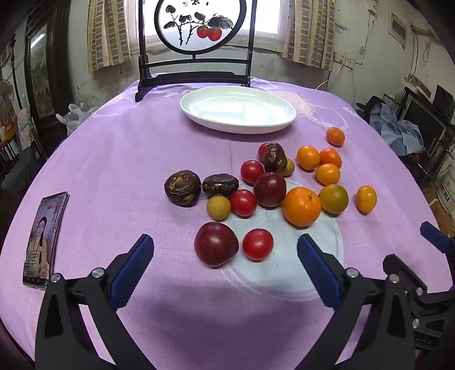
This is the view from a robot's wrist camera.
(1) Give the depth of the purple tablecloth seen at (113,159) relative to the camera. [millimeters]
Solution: around 249 millimeters
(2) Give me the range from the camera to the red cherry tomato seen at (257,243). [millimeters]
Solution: around 150 millimeters
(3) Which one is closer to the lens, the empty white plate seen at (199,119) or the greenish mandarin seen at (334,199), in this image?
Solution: the greenish mandarin
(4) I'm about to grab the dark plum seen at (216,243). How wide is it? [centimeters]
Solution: around 3.8 centimeters
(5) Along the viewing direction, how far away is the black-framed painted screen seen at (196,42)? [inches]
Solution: around 15.2 inches
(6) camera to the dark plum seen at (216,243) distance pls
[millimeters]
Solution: around 137 millimeters
